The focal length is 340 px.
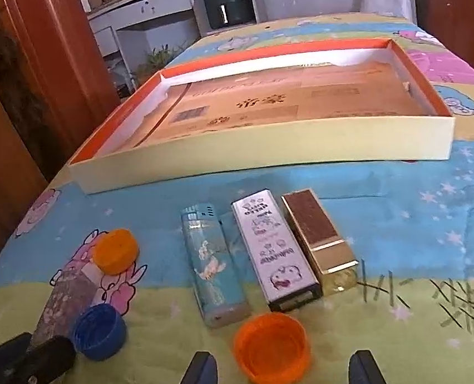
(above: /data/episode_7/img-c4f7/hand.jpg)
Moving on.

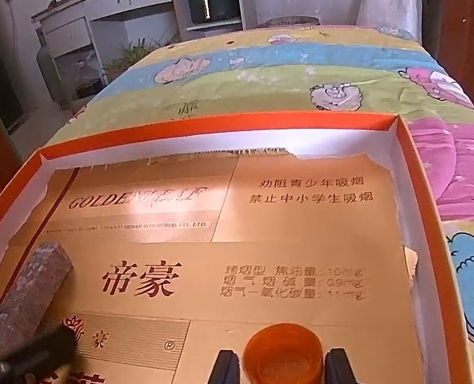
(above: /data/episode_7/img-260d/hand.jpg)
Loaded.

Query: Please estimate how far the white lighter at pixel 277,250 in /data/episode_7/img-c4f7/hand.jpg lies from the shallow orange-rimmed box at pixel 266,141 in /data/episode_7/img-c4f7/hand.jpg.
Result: ~90 mm
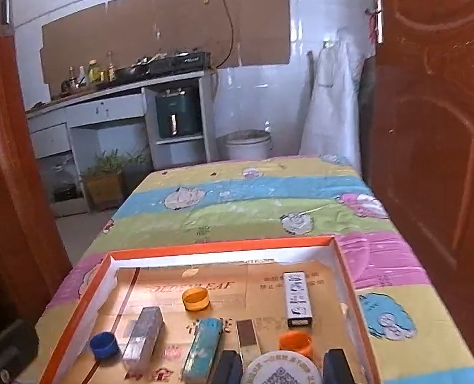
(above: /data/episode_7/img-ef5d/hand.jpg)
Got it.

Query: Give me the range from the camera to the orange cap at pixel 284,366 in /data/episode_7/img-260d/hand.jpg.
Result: ~108 mm
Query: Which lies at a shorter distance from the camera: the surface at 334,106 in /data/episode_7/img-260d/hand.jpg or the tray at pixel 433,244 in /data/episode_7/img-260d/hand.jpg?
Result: The tray at pixel 433,244 in /data/episode_7/img-260d/hand.jpg
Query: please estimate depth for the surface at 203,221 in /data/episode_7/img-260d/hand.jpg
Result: ~199 mm
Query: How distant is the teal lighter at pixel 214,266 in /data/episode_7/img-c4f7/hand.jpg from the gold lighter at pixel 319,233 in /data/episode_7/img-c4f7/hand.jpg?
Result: ~54 mm
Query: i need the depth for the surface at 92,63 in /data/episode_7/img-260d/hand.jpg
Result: ~1884 mm
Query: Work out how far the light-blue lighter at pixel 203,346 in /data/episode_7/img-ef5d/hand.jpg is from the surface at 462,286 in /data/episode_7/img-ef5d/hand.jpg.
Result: ~715 mm
